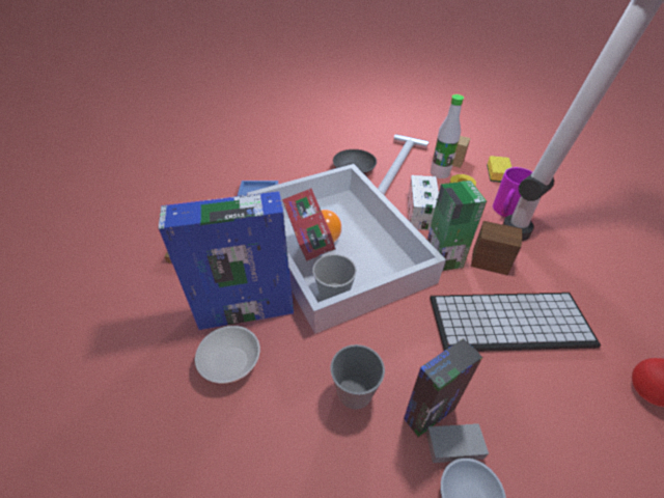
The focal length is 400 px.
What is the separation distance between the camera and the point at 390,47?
1970mm

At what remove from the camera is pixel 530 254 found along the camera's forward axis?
3.084 ft

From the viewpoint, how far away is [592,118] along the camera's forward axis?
1440mm

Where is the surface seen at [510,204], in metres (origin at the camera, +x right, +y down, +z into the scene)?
(0.456, -0.112, 1.007)

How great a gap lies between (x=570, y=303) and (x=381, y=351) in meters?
0.411

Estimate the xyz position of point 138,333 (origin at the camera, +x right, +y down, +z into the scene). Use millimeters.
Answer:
(-380, 166, 775)

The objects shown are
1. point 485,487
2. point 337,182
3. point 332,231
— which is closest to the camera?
point 485,487

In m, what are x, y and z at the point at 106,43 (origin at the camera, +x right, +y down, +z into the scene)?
(-1.129, -1.030, 1.978)

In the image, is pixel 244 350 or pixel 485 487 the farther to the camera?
pixel 244 350

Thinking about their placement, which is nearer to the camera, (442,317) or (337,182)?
(442,317)

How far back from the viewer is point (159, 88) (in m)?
1.594

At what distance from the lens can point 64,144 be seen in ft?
4.196

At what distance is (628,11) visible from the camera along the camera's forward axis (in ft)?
2.047

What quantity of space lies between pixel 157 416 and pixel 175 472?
0.101 m

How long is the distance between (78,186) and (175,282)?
1.695ft

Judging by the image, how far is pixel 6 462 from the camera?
1.998 ft

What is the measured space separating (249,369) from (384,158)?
2.633ft

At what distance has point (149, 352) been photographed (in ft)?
2.448

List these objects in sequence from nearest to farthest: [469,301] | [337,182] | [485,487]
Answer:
[485,487]
[469,301]
[337,182]

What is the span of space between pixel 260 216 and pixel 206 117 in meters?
0.966

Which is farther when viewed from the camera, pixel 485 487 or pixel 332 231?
pixel 332 231

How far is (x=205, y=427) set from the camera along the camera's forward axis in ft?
2.126

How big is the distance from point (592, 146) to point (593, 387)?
0.919m
